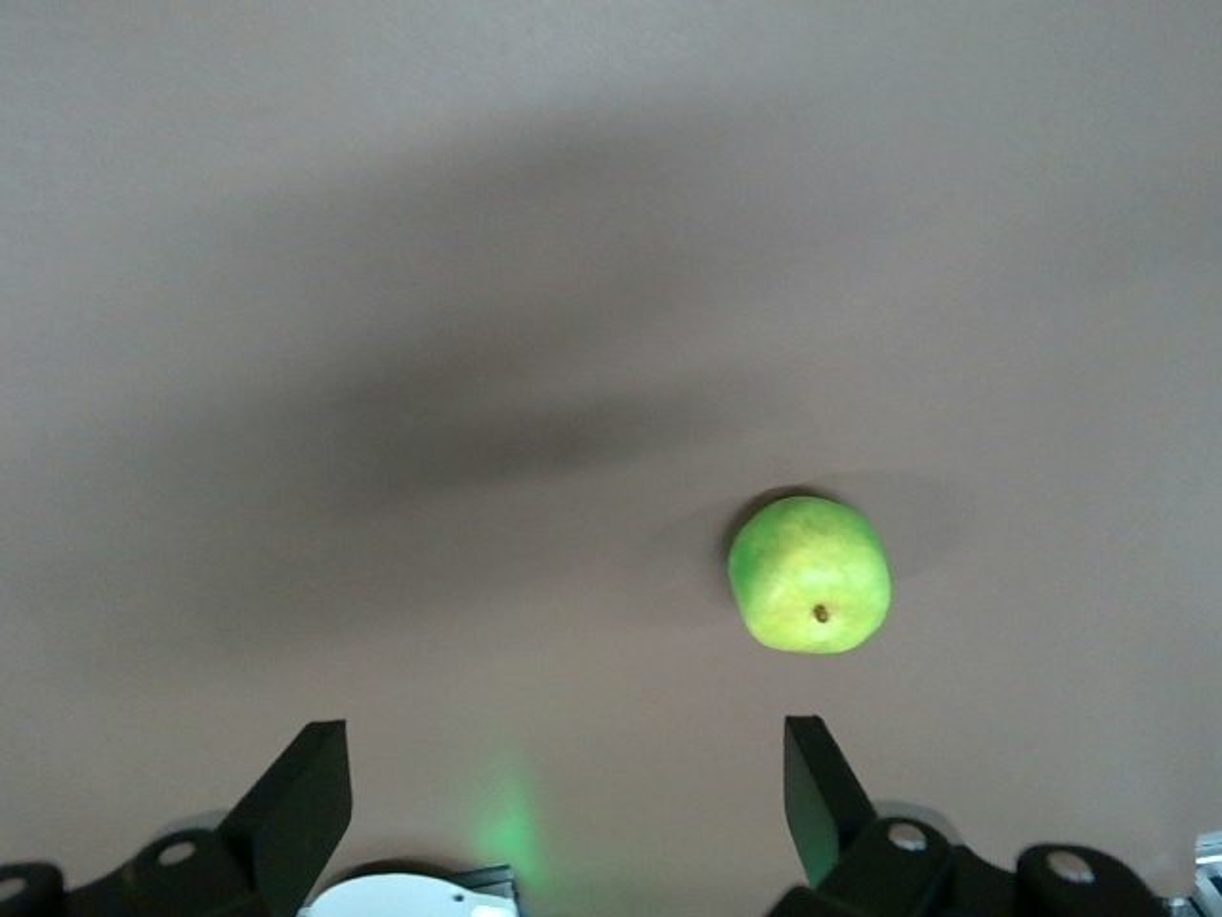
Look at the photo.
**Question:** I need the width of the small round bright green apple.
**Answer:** 0.078 m

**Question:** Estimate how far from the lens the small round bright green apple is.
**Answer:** 0.353 m

